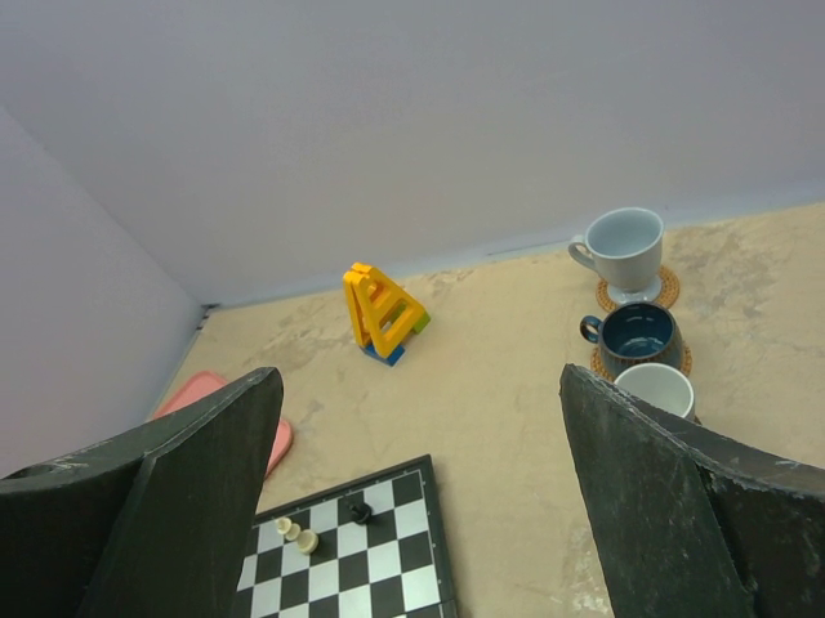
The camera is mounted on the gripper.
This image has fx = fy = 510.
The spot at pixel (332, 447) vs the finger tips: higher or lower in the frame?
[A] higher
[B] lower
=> B
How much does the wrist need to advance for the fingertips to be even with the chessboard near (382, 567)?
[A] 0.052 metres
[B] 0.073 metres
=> A
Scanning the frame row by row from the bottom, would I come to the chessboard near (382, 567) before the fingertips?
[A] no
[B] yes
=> B
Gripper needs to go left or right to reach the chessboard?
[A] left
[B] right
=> A
